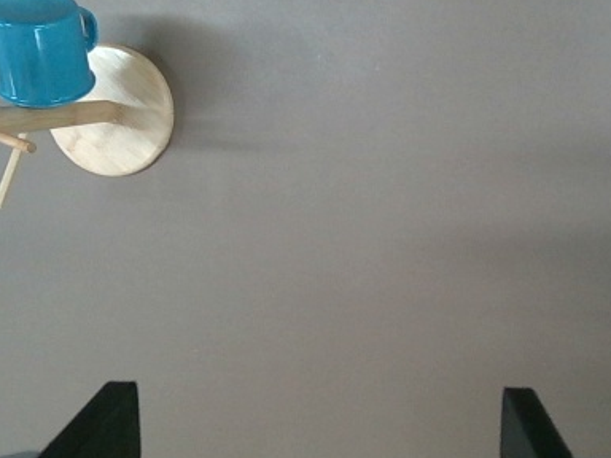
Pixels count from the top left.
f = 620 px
Can you tell how far the table @ column 320, row 412 is from the camera? Reply in plain English.
Answer:
Looking through the camera, the table @ column 320, row 412 is about 67 cm away.
Give me the range from the camera to the surface at column 64, row 248. Reply in plain English.
Answer:
From the viewpoint of this photo, the surface at column 64, row 248 is 68 cm away.
What's the distance from my viewpoint to the surface at column 465, row 388? Reply in plain English.
Answer:
The distance between the lens and the surface at column 465, row 388 is 63 cm.
how far away is the surface at column 355, row 112 from the camera in this shot
Reply in plain English.
Answer:
The estimated depth of the surface at column 355, row 112 from the camera is 59 cm.
depth from camera for the surface at column 287, row 100
Reply in plain English.
Answer:
The distance between the lens and the surface at column 287, row 100 is 60 cm.
Tell me how far it is between the table @ column 320, row 412 and the surface at column 465, row 388. Reply in plain English.
Answer:
Going straight from the table @ column 320, row 412 to the surface at column 465, row 388 covers 16 cm.
Where along the depth axis is the surface at column 492, row 377, counting from the camera? Reply in plain English.
Answer:
The surface at column 492, row 377 sits 63 cm from the camera.
